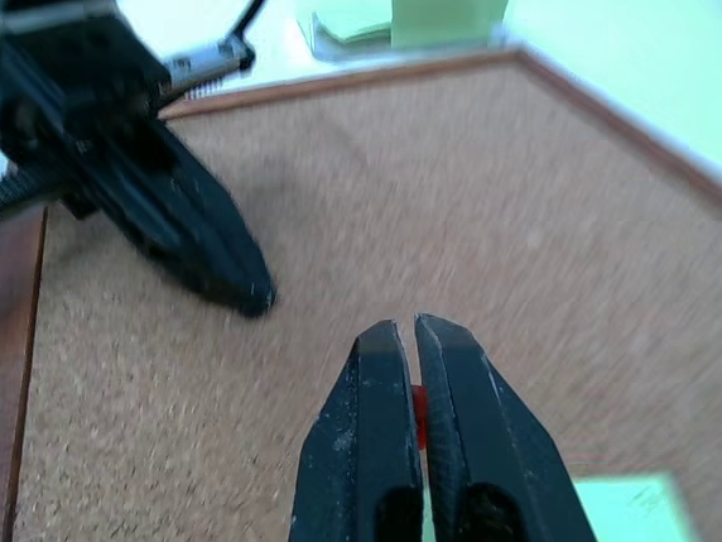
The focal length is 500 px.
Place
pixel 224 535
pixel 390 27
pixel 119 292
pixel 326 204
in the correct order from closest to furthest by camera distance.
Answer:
pixel 224 535 < pixel 119 292 < pixel 326 204 < pixel 390 27

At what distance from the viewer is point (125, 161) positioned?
0.151m

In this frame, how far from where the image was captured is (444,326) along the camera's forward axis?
0.297 feet

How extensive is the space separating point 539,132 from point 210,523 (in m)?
0.221

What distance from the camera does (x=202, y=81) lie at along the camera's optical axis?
0.177 meters

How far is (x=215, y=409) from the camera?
0.138 meters

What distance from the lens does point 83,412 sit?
0.137 metres

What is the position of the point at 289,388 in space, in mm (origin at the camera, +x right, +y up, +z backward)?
(-21, -34, -143)

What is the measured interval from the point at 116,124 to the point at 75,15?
3.1 centimetres

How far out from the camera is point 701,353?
0.153 meters

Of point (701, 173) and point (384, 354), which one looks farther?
point (701, 173)

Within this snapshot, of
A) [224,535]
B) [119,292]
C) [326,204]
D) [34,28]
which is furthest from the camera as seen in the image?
[326,204]

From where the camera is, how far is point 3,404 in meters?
0.137

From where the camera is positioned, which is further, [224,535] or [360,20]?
[360,20]

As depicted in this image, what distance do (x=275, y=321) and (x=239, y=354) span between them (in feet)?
0.053

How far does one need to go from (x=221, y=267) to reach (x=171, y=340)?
29mm

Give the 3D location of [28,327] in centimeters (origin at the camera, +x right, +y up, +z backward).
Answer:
(-10.6, -1.8, -15.6)

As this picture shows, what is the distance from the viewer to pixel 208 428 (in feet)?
0.441

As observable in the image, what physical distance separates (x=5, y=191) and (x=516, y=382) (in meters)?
0.167

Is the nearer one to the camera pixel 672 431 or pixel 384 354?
pixel 384 354

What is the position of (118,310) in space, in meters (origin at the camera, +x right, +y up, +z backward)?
(-0.081, -0.013, -0.163)

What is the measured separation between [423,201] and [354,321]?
0.227 feet

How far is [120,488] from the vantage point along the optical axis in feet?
0.402
